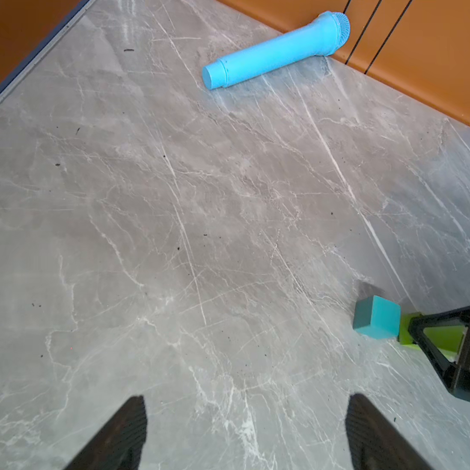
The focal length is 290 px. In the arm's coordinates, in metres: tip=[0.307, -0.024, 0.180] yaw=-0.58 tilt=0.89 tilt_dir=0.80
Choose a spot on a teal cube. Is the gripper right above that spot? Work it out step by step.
Teal cube: at (376, 321)
Going straight down, the gripper lands at: (198, 393)
Gap right in the picture ≈ 0.160 m
Gap up in the picture ≈ 0.056 m
Picture right, in the arm's axes = (cos(yaw), sin(yaw)) = (cos(-0.58), sin(-0.58)) = (0.836, -0.548)
Picture up, in the arm's axes = (-sin(yaw), cos(yaw)) = (0.548, 0.836)
Move = gap right * picture right + gap up * picture up = 0.160 * (0.836, -0.548) + 0.056 * (0.548, 0.836) = (0.164, -0.041) m
Target = tip + move = (0.307, -0.024) + (0.164, -0.041) = (0.471, -0.065) m
Distance to move = sqrt(0.164^2 + (-0.041)^2) = 0.169 m
Lined up (within 0.02 m)? 0.169 >= 0.02, so no
